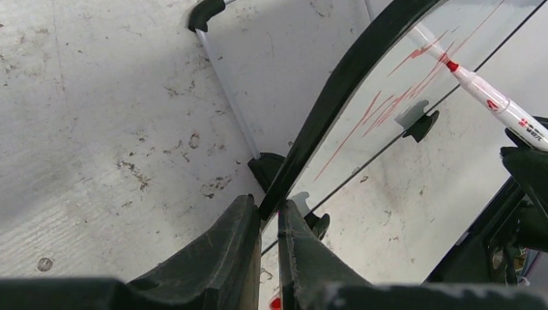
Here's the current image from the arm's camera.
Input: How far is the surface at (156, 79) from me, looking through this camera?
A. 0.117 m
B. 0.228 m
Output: B
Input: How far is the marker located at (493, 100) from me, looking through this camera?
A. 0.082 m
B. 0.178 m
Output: B
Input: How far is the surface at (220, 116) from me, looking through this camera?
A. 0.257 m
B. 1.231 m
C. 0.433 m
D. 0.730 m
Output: A
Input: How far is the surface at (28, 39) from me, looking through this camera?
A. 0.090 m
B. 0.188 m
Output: B
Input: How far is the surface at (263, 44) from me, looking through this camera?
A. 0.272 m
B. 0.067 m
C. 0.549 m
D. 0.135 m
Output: A
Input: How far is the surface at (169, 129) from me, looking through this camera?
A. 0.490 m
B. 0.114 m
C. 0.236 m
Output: C
